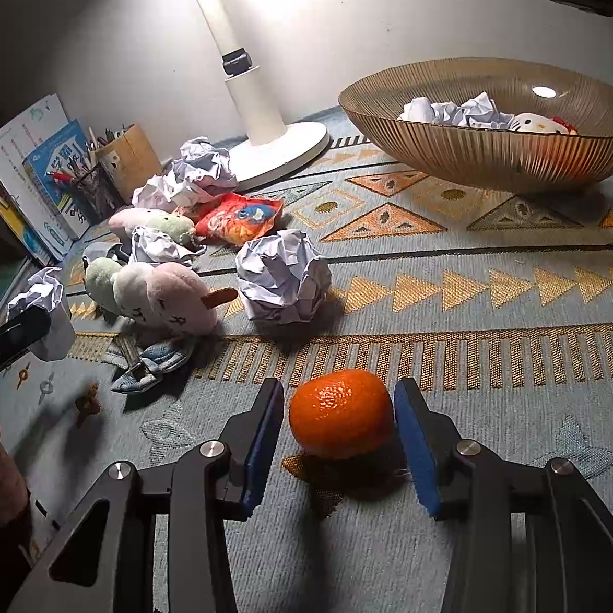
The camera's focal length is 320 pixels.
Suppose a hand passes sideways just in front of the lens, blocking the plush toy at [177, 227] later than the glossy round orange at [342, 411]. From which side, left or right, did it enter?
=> right
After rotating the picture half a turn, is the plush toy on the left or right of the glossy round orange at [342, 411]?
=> right
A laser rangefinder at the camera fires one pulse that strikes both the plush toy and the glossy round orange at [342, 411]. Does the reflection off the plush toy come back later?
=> yes
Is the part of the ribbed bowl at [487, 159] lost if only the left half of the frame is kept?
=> yes
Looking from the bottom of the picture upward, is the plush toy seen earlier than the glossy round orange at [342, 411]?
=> no
